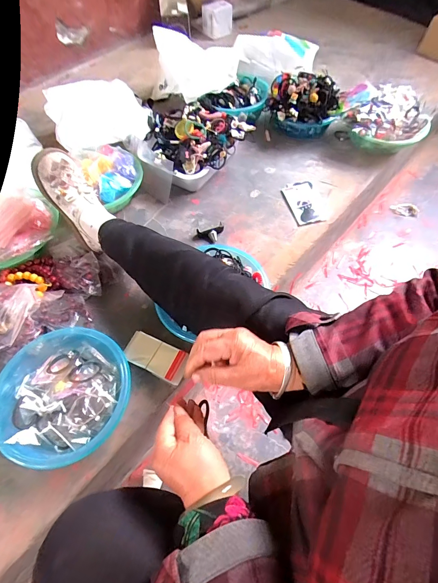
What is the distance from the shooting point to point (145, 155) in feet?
2.74

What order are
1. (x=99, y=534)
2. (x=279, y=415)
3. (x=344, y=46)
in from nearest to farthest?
(x=99, y=534) → (x=279, y=415) → (x=344, y=46)

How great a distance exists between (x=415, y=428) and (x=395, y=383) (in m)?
0.05

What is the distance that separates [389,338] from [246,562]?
0.24 meters

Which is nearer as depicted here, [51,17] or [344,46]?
[51,17]

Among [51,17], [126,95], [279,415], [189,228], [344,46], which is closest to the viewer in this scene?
[279,415]

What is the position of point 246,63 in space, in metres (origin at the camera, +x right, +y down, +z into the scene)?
(0.089, -0.754, 1.030)

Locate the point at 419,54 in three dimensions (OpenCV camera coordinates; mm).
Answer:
(785, -930, 1226)

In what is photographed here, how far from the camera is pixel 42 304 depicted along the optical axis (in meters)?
0.64

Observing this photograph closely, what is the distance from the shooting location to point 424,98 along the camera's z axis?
882 millimetres

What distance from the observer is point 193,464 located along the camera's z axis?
31.3cm

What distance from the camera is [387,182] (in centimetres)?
107.2

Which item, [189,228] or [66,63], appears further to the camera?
[66,63]

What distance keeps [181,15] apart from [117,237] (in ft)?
4.14

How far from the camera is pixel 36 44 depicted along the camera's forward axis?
1.15 m

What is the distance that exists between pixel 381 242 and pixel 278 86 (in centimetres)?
57.0

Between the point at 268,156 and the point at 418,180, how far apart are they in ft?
2.02

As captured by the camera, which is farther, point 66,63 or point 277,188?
point 66,63

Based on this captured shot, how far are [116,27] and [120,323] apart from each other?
140.2 cm

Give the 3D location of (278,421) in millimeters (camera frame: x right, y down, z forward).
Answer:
(74, 160, 386)

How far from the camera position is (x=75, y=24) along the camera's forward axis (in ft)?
3.97

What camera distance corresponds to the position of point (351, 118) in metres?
0.87

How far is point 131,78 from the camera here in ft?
4.22
